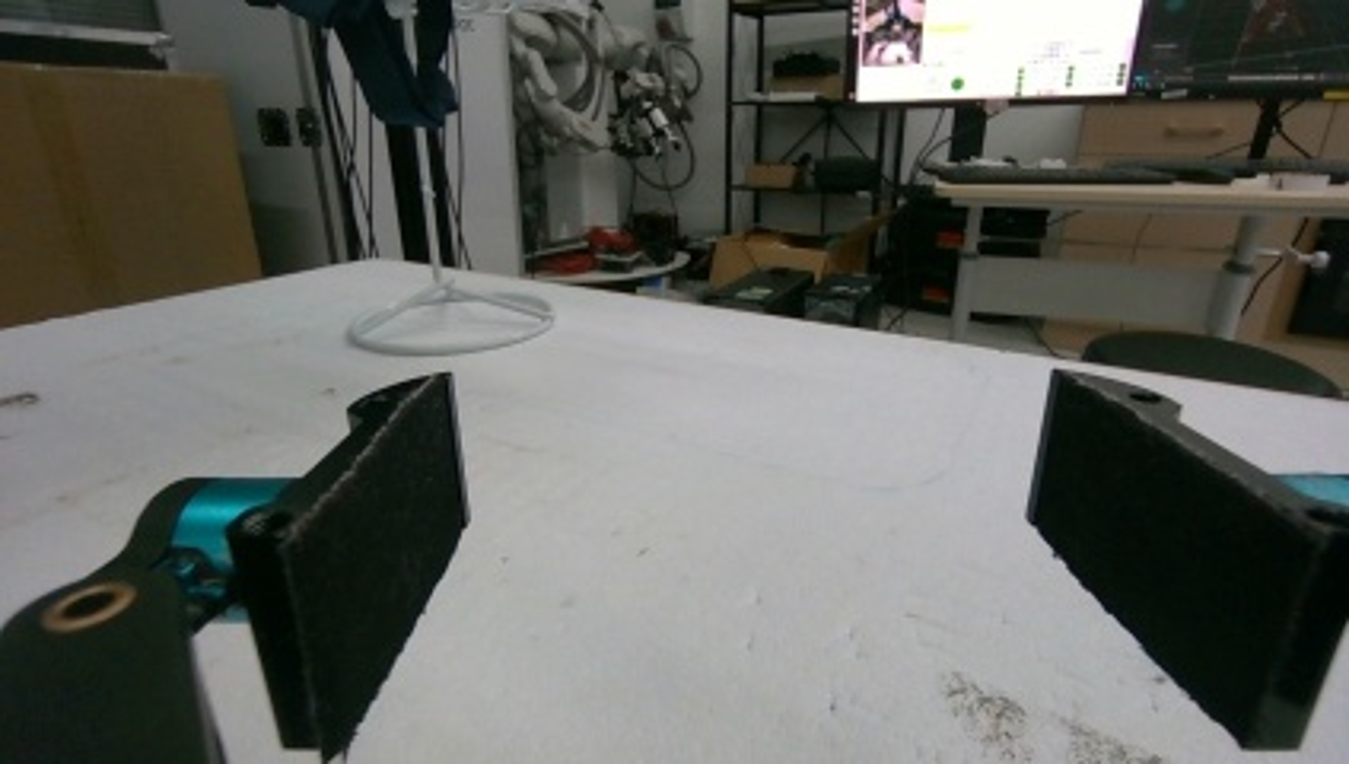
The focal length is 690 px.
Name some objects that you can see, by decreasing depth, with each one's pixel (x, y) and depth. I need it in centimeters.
large cardboard box: [736, 256], 270.1 cm
large cardboard box: [119, 186], 168.0 cm
white desk: [1210, 304], 160.8 cm
computer monitor: [901, 52], 157.1 cm
black keyboard: [949, 173], 137.8 cm
black chair: [1207, 358], 103.7 cm
white wire stand: [440, 316], 49.6 cm
white desk: [695, 533], 23.7 cm

